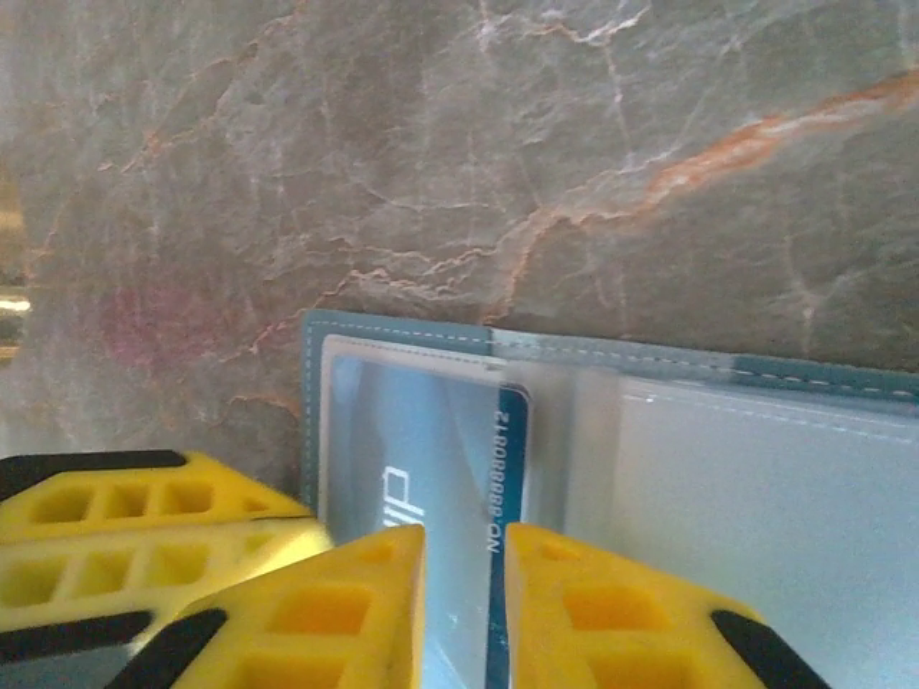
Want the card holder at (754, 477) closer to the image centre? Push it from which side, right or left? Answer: Right.
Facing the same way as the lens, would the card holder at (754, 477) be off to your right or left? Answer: Right.
